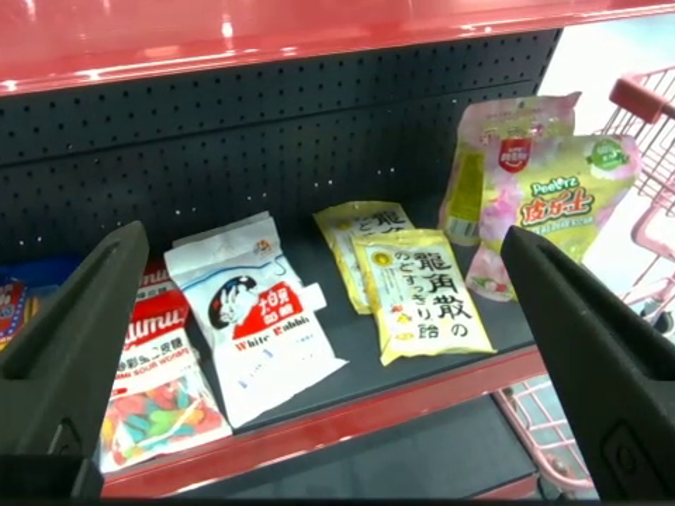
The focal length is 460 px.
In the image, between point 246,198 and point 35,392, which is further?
point 246,198

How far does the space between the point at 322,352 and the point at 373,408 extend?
0.268 feet

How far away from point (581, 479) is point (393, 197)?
61.0cm

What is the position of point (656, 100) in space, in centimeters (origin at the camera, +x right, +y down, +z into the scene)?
(35.9, -17.3, 56.2)

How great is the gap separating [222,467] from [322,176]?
391 millimetres

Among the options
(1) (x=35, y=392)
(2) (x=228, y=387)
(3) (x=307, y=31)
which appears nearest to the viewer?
(1) (x=35, y=392)

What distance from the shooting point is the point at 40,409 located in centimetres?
7.2

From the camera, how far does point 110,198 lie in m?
0.546

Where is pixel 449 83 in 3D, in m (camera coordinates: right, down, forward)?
(0.147, -0.226, 0.634)

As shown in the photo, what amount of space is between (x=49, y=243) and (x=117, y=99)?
0.210m

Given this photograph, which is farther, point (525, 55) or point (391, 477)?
point (391, 477)

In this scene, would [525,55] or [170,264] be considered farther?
[525,55]

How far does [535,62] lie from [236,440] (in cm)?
62.3

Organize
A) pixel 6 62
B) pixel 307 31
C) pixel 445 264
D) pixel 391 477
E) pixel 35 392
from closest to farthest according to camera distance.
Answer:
1. pixel 35 392
2. pixel 6 62
3. pixel 307 31
4. pixel 445 264
5. pixel 391 477

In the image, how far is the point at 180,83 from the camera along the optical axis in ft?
1.626

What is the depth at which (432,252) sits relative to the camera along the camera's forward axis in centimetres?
62.7

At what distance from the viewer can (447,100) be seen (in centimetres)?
65.2

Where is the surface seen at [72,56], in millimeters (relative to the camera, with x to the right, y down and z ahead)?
(-97, -72, 161)

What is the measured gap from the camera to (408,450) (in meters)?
0.866

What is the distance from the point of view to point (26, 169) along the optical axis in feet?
1.592

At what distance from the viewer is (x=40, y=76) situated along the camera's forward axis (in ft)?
0.523

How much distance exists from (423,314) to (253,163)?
285mm

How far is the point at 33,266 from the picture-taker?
0.538 meters
